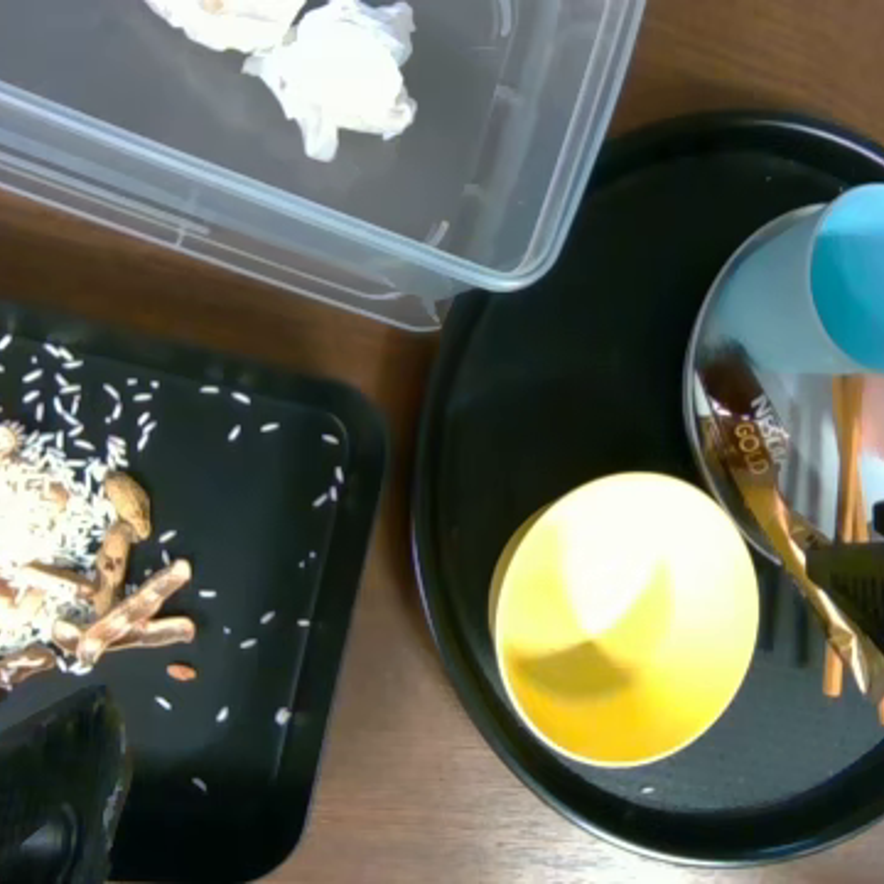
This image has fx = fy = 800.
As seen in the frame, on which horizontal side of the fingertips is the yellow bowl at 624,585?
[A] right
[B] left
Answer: A
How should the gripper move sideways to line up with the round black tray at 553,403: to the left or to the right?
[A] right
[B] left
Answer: A
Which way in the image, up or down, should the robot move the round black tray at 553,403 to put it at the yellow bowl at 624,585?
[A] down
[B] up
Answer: A
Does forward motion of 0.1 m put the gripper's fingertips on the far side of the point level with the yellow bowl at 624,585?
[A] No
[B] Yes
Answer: A
